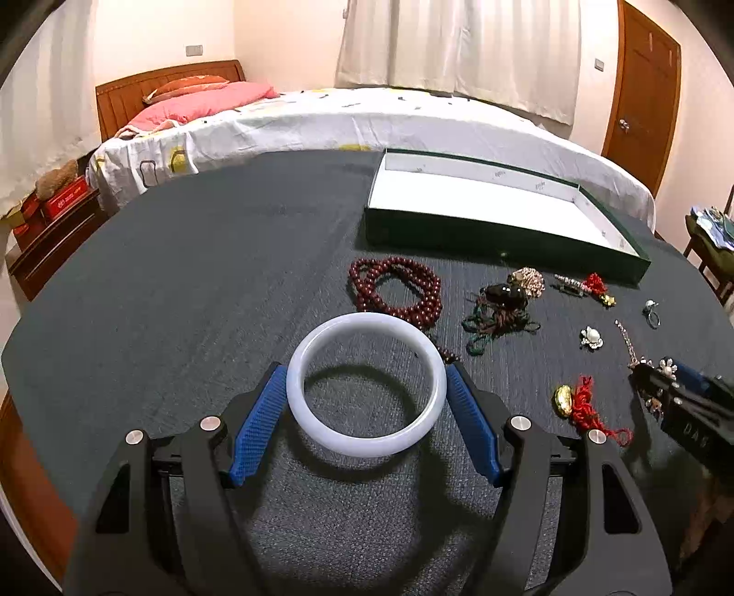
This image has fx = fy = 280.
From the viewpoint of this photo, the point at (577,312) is 0.188 m away.
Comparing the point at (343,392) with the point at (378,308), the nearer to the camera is the point at (343,392).
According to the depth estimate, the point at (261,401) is 0.083 m from the camera.
